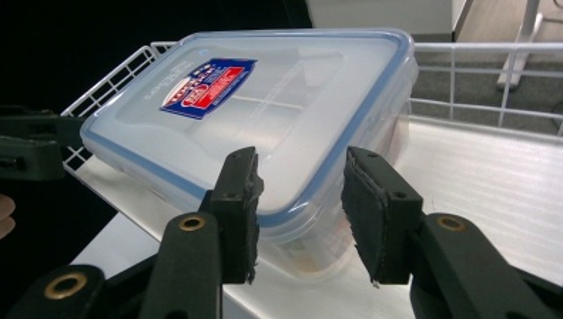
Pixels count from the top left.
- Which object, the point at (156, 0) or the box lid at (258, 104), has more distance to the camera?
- The point at (156, 0)
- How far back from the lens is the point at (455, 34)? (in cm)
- 151.1 centimeters
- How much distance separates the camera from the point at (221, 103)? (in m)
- 0.165 meters
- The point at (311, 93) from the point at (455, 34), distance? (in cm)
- 171.1 centimeters
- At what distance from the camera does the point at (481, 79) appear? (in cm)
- 132.2 centimeters
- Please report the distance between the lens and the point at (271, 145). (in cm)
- 11.6 centimeters
